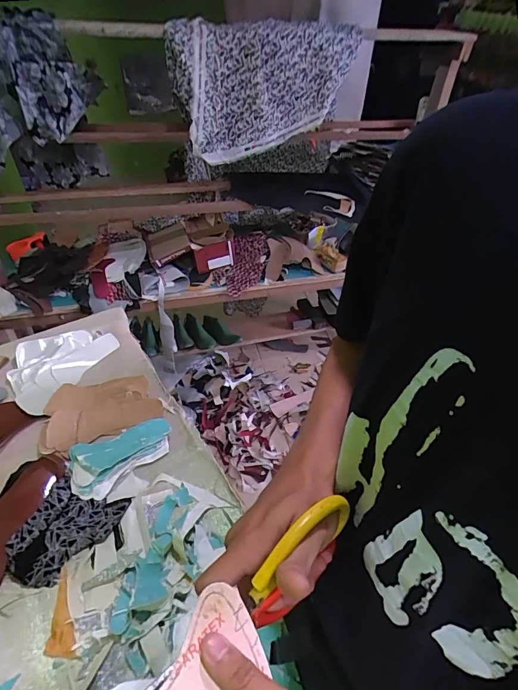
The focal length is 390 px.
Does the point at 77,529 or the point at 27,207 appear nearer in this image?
the point at 77,529

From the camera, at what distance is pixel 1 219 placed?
1.11m

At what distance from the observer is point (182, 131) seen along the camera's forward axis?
113.8 centimetres

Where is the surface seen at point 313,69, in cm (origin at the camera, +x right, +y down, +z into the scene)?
(14.9, -75.1, 107.1)

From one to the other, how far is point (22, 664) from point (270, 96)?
4.275 ft

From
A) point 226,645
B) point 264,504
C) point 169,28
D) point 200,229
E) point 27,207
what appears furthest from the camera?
point 200,229

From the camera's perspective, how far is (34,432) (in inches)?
30.00

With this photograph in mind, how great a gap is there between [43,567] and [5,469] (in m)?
0.21

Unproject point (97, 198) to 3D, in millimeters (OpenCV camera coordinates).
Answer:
(-512, -465, 1249)

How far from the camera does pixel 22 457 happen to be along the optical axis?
28.92 inches

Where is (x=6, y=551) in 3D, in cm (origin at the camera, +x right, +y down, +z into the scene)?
(-37.9, 31.0, 58.9)

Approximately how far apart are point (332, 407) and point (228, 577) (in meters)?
0.17

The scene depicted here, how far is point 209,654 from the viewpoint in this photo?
0.23 metres

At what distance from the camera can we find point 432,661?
10.51 inches

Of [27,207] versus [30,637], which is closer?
[30,637]

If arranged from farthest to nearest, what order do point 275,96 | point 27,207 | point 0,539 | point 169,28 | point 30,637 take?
1. point 27,207
2. point 275,96
3. point 169,28
4. point 0,539
5. point 30,637

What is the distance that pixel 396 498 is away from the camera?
0.27 m

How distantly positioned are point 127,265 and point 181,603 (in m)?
1.04

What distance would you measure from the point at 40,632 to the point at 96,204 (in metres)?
1.10

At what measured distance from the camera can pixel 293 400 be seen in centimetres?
184.6

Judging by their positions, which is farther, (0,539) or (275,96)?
(275,96)

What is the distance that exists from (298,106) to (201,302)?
672 millimetres

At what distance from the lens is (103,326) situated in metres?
1.00
